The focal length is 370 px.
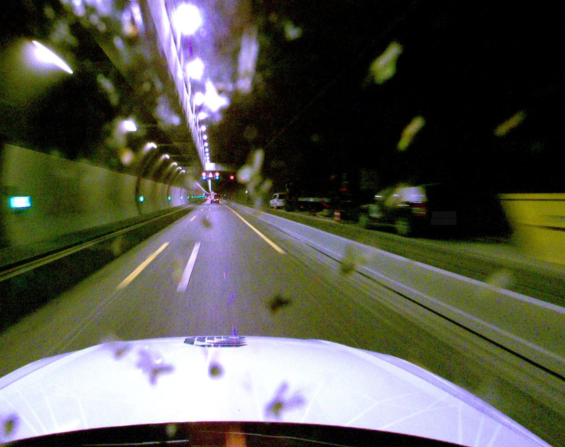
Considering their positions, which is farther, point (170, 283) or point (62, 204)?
point (62, 204)

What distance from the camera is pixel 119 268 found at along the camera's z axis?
7636 mm

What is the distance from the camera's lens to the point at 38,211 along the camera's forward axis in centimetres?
1162

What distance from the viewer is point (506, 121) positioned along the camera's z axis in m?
14.2

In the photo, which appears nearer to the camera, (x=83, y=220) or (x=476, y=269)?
(x=476, y=269)

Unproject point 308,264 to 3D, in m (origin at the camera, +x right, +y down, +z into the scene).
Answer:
(0.50, 0.88, 8.61)

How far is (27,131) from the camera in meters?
10.1

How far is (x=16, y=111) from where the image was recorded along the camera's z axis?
9.04 metres

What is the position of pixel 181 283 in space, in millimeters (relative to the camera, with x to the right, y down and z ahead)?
(-1801, 1051, 6489)

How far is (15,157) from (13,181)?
74 centimetres

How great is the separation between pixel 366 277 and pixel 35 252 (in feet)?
27.2

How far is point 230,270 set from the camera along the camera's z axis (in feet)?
25.4

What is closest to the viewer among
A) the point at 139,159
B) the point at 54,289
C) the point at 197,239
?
the point at 54,289

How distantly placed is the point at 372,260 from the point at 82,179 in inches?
552

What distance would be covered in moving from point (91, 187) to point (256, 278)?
13.8m

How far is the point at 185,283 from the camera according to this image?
6533mm

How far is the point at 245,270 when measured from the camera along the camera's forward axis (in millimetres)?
7872

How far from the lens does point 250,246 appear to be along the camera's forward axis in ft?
37.6

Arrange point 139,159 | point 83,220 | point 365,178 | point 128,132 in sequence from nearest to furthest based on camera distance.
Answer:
point 83,220 → point 128,132 → point 365,178 → point 139,159

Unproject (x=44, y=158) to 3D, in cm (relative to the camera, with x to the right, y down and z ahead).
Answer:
(-838, -222, 1178)

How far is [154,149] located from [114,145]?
8808mm

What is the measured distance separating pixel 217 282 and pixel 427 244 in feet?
26.1

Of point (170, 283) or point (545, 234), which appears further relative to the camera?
point (545, 234)
